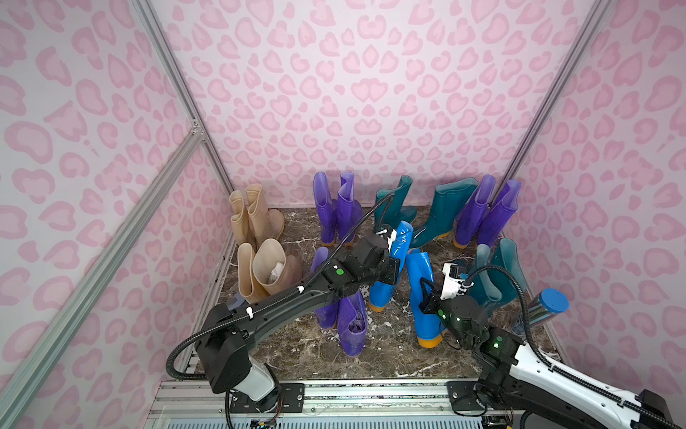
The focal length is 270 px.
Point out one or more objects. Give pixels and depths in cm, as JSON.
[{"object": "beige rain boot", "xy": [236, 198], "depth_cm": 90.1}, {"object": "beige rain boot lying", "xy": [244, 249], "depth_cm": 77.7}, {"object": "left back aluminium post", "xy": [220, 187], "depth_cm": 113.4}, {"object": "aluminium front rail", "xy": [420, 404], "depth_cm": 74.1}]
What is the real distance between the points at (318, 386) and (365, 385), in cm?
13.7
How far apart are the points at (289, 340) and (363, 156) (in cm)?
73.3
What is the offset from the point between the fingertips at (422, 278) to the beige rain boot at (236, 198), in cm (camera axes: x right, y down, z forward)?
-59.2, -24.3, 13.8
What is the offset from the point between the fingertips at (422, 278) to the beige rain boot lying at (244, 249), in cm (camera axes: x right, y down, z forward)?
-51.3, -8.2, 1.4
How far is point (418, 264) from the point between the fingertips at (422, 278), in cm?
4.6
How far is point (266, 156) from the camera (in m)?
1.075
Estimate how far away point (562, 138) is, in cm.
86.6
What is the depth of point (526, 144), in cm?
100.2
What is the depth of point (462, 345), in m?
0.614
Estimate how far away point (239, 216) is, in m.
0.841
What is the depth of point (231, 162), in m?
1.091
